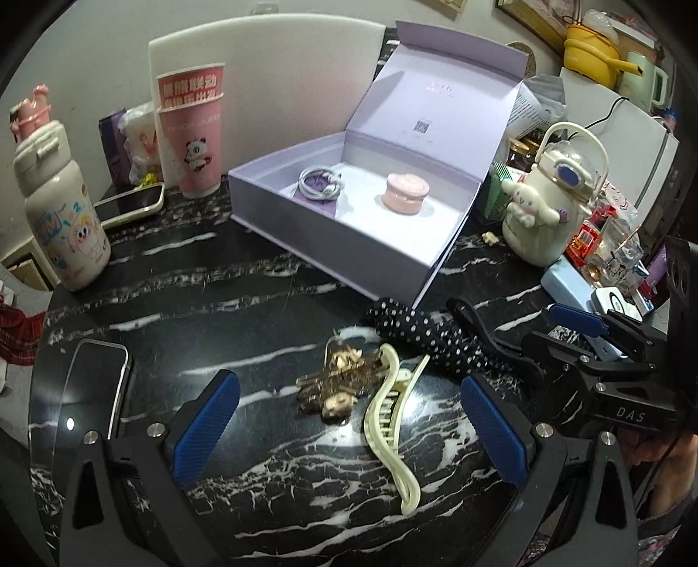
Q: Say how far the pink round case at <406, 192> is from the plain black clip at <489, 338>. (in mm) No need to be exact. Leave out the unit.
A: 195
Q: Find the depth of the spot at <457, 470>. (in mm) No need to be exact. Leave out the unit.
A: 141
Q: What's the distance to the gold-brown glitter clip at <336, 386> from the camera position? (in mm) No need to be exact. Leave out the unit.
A: 150
Q: From the pink cup at <194, 131>, how far is the spot at <249, 333>? (in mm) No need to be exact. Leave out the unit.
A: 244
Q: Judging from the image, how far is the open lilac box at <349, 244> from the black polka-dot clip at <419, 334>? (in mm) No need to be exact. Leave out the unit.
A: 86
Q: The gold-brown glitter clip at <336, 386> to the cream character jug at <550, 196>, how far? (in mm) No need to be exact. Leave out the unit.
A: 296
Q: The black polka-dot clip at <419, 334> — depth? (in mm) No need to be exact. Leave out the unit.
A: 182
Q: Range to the pink cup at <194, 131>? (in mm) No need to be exact. Leave out the unit.
A: 229
